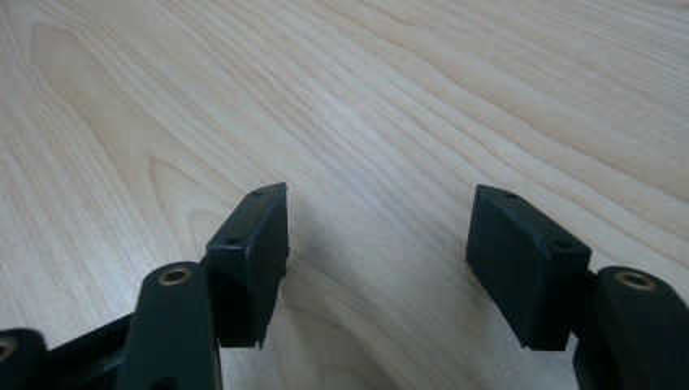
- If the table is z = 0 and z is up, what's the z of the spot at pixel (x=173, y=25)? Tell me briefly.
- It's 0.0cm up.
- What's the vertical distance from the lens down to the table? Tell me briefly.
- The camera is at 10.6cm.
